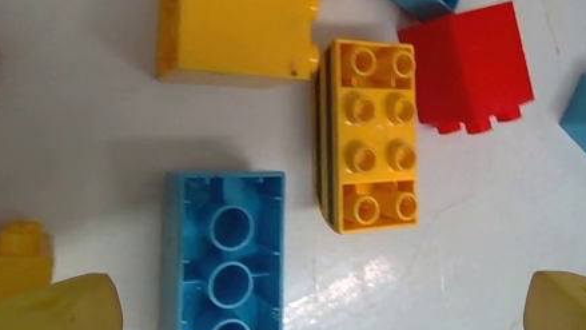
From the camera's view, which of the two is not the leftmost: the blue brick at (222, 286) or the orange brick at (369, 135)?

the orange brick

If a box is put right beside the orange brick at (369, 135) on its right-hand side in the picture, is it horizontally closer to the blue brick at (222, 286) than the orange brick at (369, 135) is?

no

